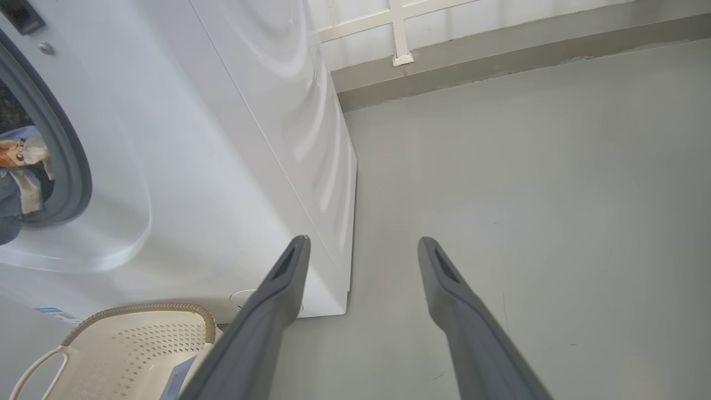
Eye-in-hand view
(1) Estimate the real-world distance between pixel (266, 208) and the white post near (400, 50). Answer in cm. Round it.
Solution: 82
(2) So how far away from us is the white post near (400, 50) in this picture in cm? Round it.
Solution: 87
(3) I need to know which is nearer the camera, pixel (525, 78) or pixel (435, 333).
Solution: pixel (435, 333)
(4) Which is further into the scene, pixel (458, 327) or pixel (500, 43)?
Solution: pixel (500, 43)
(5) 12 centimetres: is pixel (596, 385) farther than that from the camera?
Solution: yes
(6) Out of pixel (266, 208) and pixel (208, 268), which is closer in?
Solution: pixel (266, 208)
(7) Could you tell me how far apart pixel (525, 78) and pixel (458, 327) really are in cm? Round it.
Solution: 93
